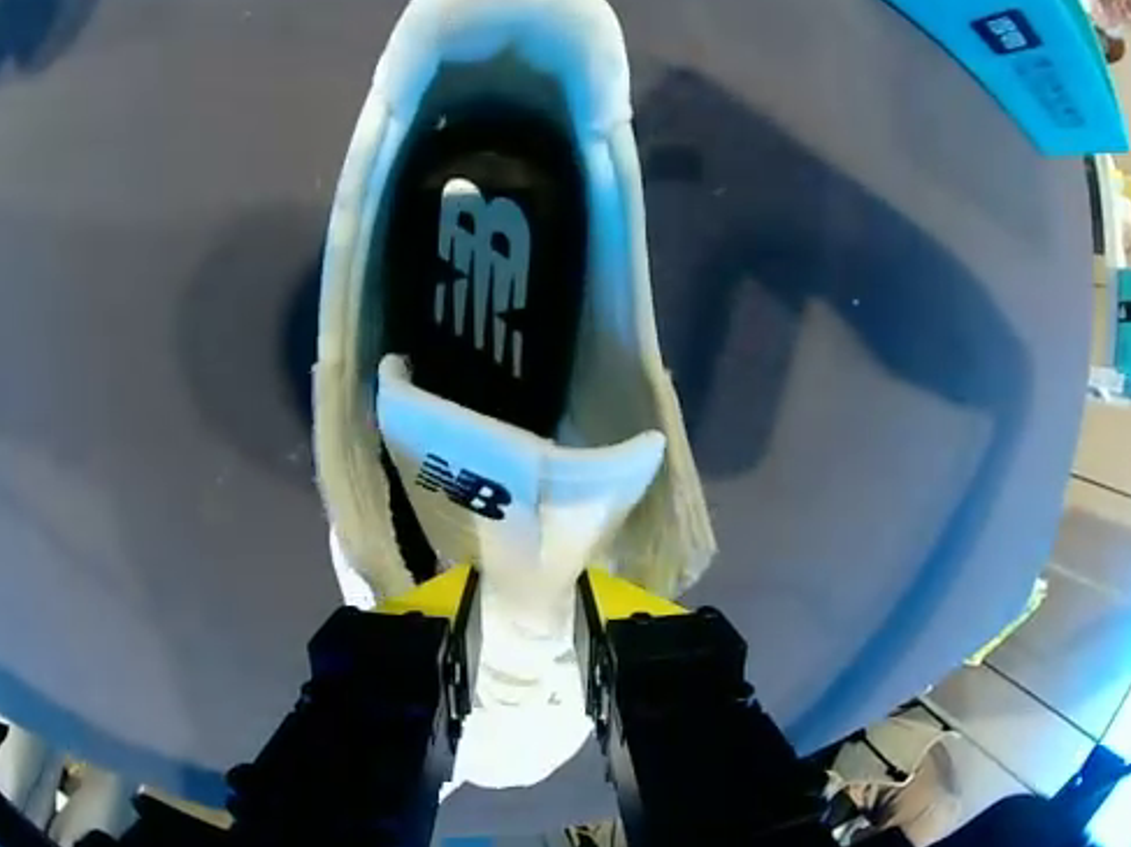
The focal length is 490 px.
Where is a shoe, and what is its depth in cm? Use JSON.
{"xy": [493, 402], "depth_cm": 15.4}
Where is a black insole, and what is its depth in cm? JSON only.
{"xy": [484, 274], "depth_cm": 14.4}
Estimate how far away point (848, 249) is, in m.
0.218
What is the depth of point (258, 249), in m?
0.165
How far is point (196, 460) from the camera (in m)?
0.173
